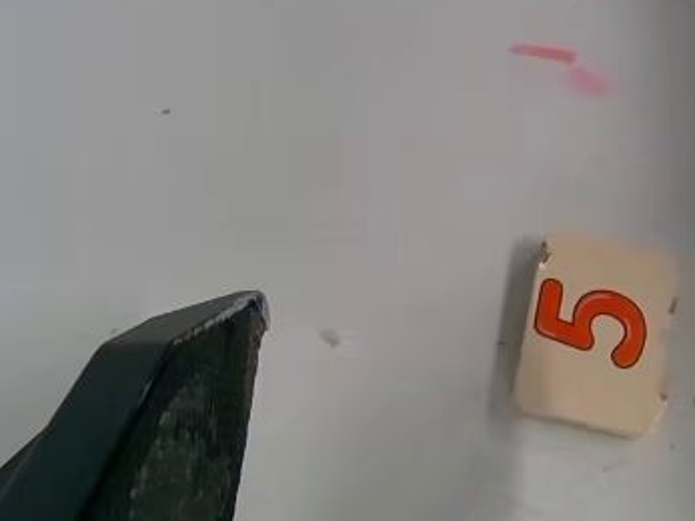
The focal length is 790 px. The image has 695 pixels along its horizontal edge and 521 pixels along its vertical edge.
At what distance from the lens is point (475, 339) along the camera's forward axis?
14.6cm

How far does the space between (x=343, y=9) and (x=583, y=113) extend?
5.8 centimetres

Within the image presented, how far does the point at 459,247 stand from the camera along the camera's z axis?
6.03 inches

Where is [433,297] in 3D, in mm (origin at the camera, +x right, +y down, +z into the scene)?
(16, 7, 149)

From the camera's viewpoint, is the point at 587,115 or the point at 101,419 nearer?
the point at 101,419

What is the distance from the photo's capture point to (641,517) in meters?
0.133

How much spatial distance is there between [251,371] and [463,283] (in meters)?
0.060

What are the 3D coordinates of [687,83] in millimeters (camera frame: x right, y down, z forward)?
(76, -40, 168)

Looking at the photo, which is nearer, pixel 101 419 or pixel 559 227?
pixel 101 419

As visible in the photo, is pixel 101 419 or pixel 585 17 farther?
pixel 585 17

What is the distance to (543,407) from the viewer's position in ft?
0.455

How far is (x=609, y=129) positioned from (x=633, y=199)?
1.7cm

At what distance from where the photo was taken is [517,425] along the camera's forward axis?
0.140 meters

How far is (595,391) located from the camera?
0.451ft

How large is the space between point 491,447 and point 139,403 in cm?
8.3

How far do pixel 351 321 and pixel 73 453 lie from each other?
0.278ft

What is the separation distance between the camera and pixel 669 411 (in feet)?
0.461

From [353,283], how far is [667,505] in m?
0.069

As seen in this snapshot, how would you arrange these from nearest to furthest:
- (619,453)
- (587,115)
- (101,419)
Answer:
(101,419), (619,453), (587,115)

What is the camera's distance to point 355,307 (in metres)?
0.149

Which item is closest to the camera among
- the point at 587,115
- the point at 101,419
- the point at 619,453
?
the point at 101,419

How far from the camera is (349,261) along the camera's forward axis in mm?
152

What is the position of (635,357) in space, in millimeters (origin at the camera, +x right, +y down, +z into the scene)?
(52, 18, 139)
